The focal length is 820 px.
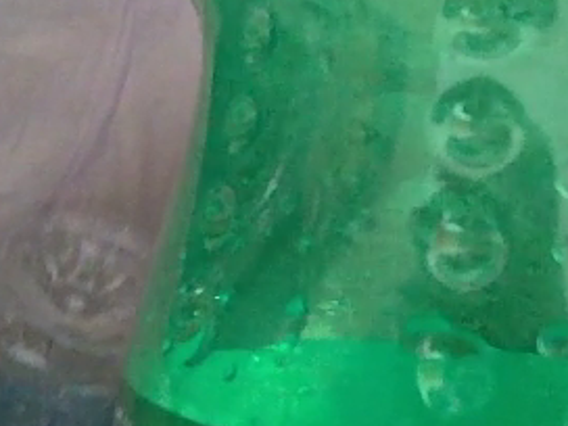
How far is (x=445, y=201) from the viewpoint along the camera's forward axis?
61 mm

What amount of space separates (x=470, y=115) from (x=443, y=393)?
0.02 m

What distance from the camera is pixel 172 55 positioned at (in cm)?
21.3

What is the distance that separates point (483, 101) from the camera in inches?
2.48

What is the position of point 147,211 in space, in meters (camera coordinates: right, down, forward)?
(-0.042, 0.000, 0.267)

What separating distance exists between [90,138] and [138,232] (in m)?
0.05

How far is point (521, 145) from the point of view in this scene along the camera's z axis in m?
0.06

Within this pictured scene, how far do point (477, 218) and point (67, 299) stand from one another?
7.71 inches

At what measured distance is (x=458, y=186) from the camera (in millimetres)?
61

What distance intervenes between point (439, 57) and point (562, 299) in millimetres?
21

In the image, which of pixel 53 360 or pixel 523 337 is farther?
pixel 53 360

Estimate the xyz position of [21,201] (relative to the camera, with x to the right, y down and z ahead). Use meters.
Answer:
(-0.070, -0.003, 0.233)

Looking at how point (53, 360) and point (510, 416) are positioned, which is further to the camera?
point (53, 360)

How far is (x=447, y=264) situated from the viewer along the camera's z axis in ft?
0.19

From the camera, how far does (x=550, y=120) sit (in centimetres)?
6.3

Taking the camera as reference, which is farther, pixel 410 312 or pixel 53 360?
pixel 53 360

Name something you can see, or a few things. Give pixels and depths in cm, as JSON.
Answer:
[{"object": "green bottle", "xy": [498, 201], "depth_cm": 6.1}]

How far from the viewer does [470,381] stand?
0.06 meters
